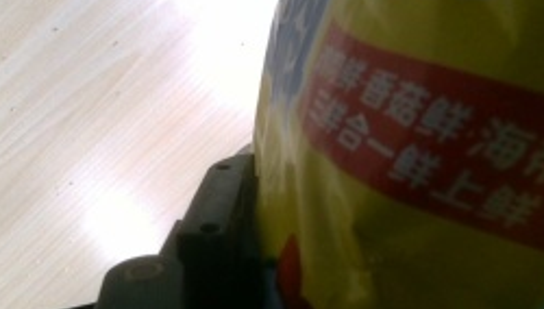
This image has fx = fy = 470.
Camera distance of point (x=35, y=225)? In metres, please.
~0.300 metres.
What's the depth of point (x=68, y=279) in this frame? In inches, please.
~14.7 inches.
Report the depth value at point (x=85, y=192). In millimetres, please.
~314 millimetres.
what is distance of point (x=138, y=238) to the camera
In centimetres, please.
~40.6 centimetres.
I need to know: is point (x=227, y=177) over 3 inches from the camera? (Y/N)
Y.
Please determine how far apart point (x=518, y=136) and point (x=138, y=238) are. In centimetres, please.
~39.3 centimetres.
